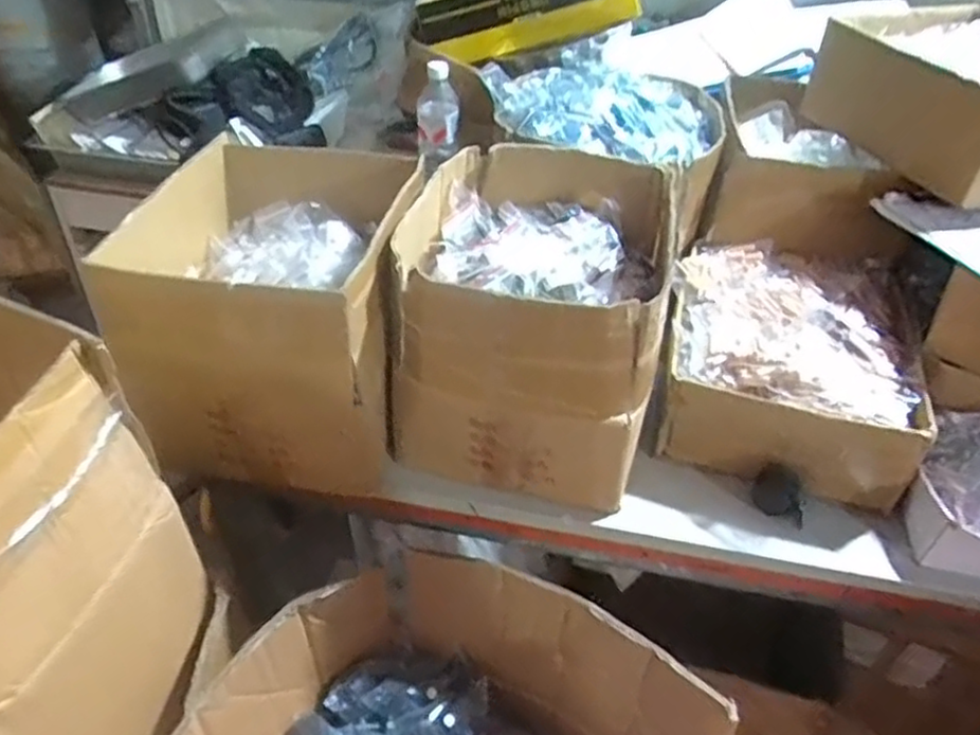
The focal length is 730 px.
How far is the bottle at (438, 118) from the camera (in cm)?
124.1
